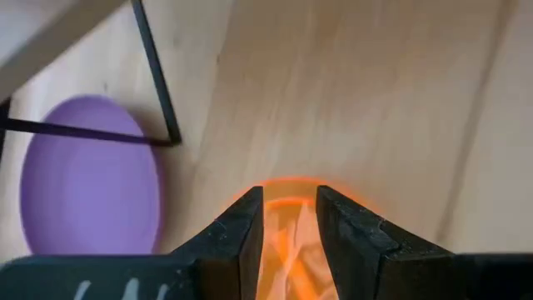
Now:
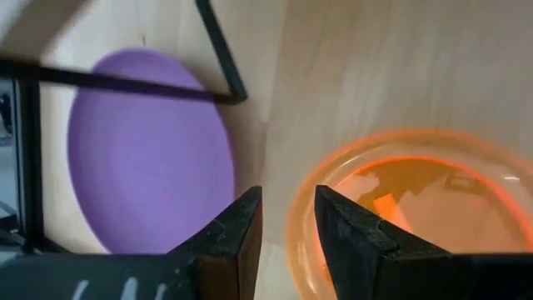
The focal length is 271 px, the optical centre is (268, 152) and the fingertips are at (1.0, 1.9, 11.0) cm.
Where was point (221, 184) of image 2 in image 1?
[148, 225]
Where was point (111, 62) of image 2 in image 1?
[68, 106]
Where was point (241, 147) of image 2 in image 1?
[172, 187]
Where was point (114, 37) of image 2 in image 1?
[81, 83]
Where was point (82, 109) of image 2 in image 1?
[39, 151]
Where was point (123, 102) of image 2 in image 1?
[75, 146]
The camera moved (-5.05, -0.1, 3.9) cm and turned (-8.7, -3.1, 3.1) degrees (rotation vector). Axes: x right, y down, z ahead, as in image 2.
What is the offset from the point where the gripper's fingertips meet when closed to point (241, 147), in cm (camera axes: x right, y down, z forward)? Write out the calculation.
Same point in image 1: (172, 187)
Lens distortion: small
Corrected for the turn = (172, 187) rotated by (8.7, 3.1, -3.1) degrees = (190, 150)
Parallax in x = 190 − 241 = -51 px
Pixels from centre = 190 − 268 = -78 px
Depth = (focal length × move right − pixels from centre × move ahead) / parallax = (271 × (-5.05) − (-78) × 3.9) / (-51) = (-1368.55 − (-304.2)) / (-51) = -1064.35 / (-51) = 20.9 cm
Right of the camera = (x − centre x) × depth / focal length = (241 − 268) × 20.9 / 271 = -2.1 cm
Down from the camera = (y − centre y) × depth / focal length = (147 − 152) × 20.9 / 271 = -0.4 cm
From the fingertips = (right, down, depth) − fingertips = (-2.1, -0.4, 20.9) − (1.0, 1.9, 11.0) = (-3.1, -2.3, 9.9) cm
Would closing now pinch that exact spot? no
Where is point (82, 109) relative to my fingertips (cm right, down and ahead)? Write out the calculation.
Same point in image 1: (39, 151)
Lens distortion: small, but the shift is too small to rely on once the turn is undone
Depth ≈ 27.6 cm
Right of the camera ≈ -19.2 cm
Down from the camera ≈ -4.5 cm
From the fingertips = (right, down, depth) − fingertips = (-19.2, -4.5, 27.6) − (1.0, 1.9, 11.0) = (-20.2, -6.4, 16.6) cm
Would closing now pinch that exact spot? no
